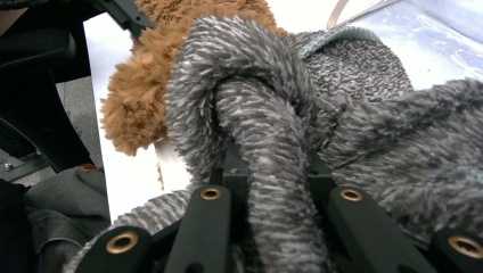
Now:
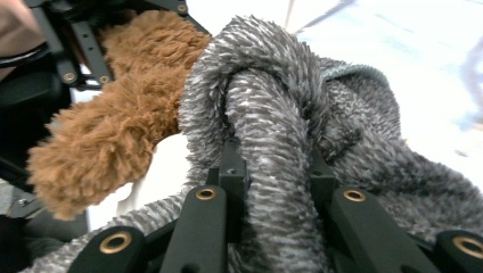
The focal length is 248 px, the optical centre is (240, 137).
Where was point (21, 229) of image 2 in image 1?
[22, 197]
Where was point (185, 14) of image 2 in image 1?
out of view
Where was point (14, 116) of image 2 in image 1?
[23, 72]
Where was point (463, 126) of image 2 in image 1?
out of view
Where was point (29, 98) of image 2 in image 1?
[42, 54]
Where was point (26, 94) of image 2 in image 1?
[40, 50]
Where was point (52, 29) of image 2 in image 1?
out of view
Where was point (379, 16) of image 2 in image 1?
[438, 19]
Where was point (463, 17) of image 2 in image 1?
out of view
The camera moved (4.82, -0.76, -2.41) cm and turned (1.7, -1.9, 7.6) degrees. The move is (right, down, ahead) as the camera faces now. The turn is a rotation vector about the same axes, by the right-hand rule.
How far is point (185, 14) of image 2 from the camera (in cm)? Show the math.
Same point in image 1: out of view, so can't triangulate
Depth ~ 19.3 cm
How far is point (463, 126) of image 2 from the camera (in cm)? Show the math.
Same point in image 1: out of view, so can't triangulate
Depth ~ 20.3 cm
